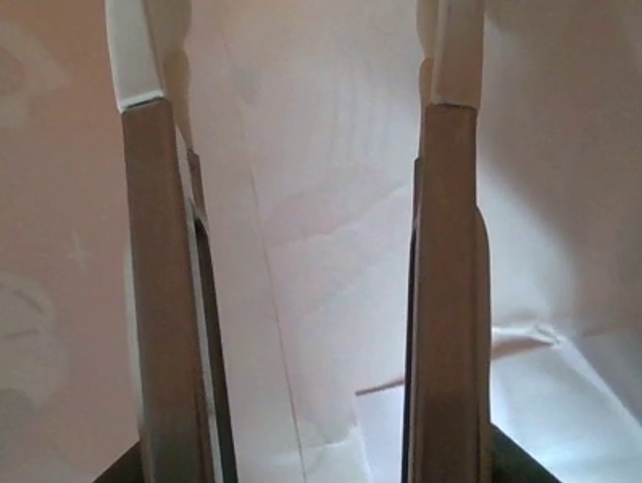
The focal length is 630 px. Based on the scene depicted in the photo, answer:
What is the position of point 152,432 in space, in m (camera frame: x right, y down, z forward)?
(-0.021, 0.024, 0.079)

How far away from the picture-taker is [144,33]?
3.78 inches

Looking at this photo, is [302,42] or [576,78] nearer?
[576,78]

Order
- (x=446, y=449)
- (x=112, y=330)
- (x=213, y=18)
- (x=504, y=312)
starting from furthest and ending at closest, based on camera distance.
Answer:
(x=112, y=330)
(x=213, y=18)
(x=504, y=312)
(x=446, y=449)

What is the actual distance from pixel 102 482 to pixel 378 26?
0.15m

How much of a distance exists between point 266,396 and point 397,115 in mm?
123

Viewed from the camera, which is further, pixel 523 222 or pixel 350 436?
pixel 350 436

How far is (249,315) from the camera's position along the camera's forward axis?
0.795ft

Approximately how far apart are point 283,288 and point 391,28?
0.10 meters

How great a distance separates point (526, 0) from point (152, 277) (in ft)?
0.40

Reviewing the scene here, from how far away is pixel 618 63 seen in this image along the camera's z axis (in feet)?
0.48

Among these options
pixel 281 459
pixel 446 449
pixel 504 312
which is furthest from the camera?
pixel 281 459

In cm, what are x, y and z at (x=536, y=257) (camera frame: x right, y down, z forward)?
(5.7, 0.4, 16.9)

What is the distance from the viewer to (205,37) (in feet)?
0.74

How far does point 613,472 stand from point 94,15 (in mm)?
255

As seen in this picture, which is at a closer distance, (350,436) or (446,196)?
(446,196)

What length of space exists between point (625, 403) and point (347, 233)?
9.3 centimetres

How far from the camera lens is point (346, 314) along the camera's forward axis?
0.699 feet

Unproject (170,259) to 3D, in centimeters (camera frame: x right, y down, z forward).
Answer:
(-2.1, 0.2, 8.6)

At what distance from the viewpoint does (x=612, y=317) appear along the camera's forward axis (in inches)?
6.30

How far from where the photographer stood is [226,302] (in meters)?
0.25

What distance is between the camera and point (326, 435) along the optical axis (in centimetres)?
23.0

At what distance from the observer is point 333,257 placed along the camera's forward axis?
21.1 cm
